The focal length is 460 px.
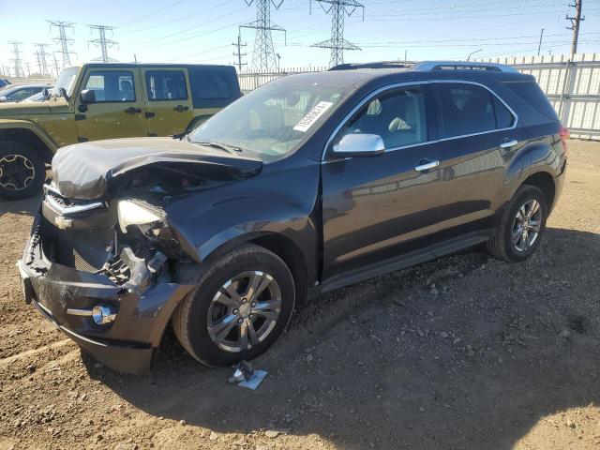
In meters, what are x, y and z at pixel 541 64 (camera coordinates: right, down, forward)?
(7.81, -5.20, 15.03)

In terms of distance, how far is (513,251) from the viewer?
4.57 m

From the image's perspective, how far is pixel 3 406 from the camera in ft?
8.76

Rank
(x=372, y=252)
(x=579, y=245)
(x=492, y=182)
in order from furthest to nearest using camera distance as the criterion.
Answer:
1. (x=579, y=245)
2. (x=492, y=182)
3. (x=372, y=252)

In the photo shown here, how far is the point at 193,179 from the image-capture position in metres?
2.76

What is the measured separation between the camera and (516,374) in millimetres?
3027

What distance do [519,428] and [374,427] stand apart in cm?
81

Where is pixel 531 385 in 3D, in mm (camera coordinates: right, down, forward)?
(1455, 1013, 2926)

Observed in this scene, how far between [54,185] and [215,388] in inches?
74.5

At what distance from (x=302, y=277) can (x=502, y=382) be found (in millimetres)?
1443

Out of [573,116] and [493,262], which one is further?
[573,116]

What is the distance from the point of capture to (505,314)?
3738mm

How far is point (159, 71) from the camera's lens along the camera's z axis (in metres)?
8.25

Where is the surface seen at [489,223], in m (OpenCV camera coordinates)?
(1.77, -0.01, 4.34)

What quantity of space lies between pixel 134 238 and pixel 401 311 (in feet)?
7.05

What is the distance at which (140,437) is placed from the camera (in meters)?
2.49

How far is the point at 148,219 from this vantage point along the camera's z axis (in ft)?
8.56

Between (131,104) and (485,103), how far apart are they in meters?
6.07

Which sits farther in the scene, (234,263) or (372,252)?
(372,252)

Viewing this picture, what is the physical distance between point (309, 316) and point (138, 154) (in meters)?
1.77

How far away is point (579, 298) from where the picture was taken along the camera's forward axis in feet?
13.1

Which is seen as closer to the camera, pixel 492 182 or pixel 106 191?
pixel 106 191

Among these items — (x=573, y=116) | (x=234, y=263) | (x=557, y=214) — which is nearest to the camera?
(x=234, y=263)
